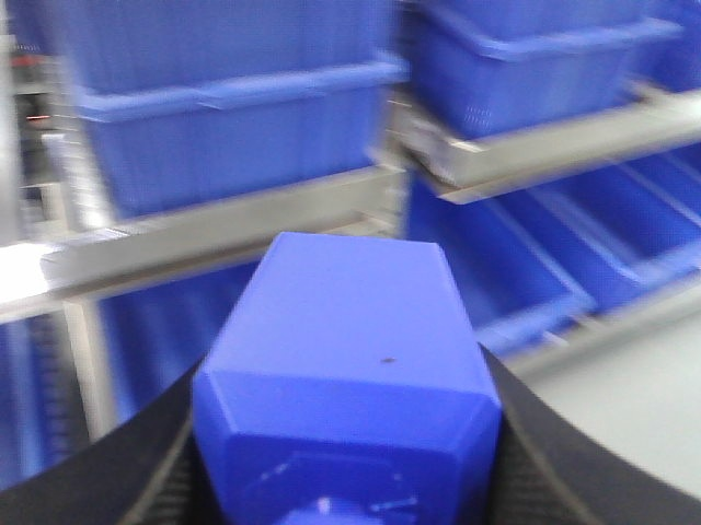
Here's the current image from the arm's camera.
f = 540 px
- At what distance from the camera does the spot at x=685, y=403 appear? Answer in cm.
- 143.3 cm.
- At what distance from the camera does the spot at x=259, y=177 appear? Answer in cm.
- 70.8 cm.
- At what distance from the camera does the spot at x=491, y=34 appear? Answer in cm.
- 75.4 cm.
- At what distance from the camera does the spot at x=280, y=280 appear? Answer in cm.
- 11.9 cm.
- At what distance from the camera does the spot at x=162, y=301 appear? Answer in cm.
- 116.7 cm.
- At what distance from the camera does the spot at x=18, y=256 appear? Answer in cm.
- 61.9 cm.
